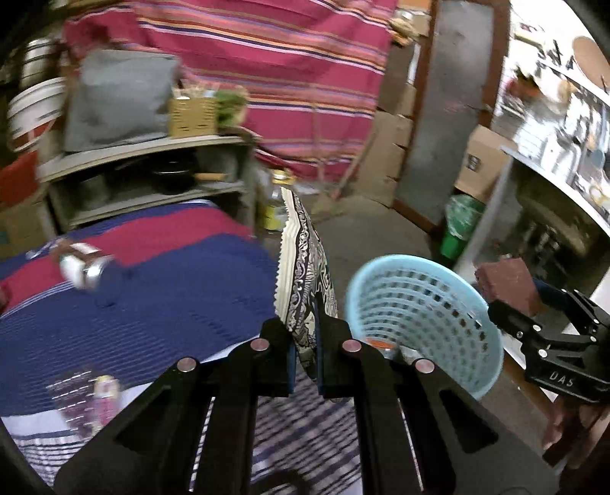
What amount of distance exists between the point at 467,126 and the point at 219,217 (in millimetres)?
1474

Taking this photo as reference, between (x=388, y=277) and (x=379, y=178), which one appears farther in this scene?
(x=379, y=178)

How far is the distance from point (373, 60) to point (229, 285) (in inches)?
63.33

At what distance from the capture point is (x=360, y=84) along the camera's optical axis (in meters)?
1.236

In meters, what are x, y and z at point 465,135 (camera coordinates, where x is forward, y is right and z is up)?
(1.084, 0.980, 0.656)

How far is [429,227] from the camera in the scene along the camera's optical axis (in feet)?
4.920

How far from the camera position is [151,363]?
171mm

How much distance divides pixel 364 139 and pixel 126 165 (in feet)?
4.773

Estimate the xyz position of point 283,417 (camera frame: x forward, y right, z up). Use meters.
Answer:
(0.156, -0.018, -0.145)

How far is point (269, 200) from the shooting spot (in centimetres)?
112.7

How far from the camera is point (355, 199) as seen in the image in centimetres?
173.7

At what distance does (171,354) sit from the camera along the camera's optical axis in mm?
186

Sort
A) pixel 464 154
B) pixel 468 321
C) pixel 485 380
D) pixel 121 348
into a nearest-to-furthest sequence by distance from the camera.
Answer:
1. pixel 121 348
2. pixel 485 380
3. pixel 468 321
4. pixel 464 154

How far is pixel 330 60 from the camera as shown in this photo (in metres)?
1.066

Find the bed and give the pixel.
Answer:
[183,289]

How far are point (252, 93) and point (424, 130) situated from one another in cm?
112.0

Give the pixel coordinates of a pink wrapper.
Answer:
(105, 396)

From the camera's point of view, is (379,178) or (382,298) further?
(379,178)

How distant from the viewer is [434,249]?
137.4 cm
